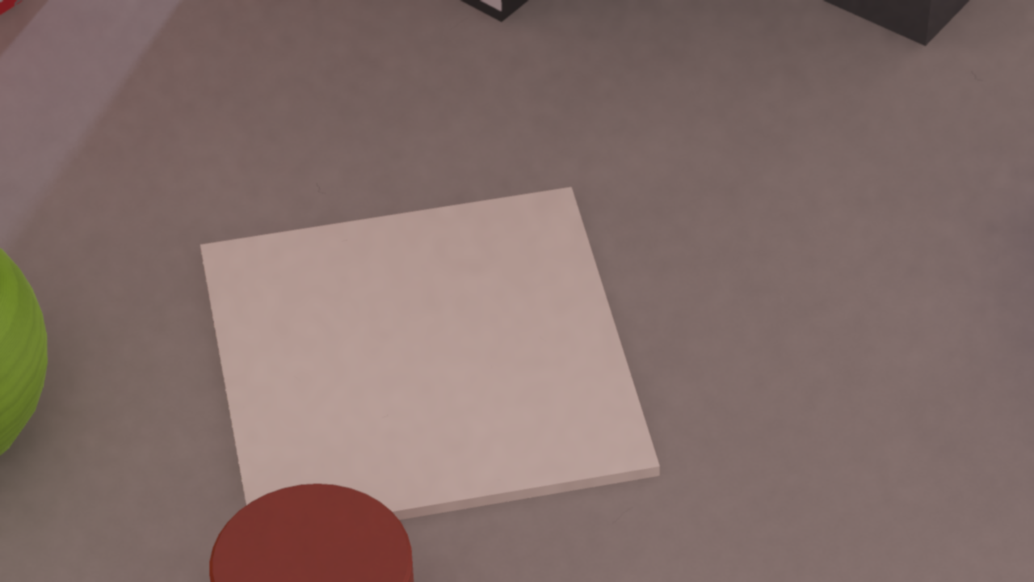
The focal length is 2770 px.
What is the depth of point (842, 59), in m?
0.83
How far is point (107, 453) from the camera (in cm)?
72.7
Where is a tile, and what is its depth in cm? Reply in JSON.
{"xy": [427, 357], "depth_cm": 74.4}
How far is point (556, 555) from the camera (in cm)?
70.1
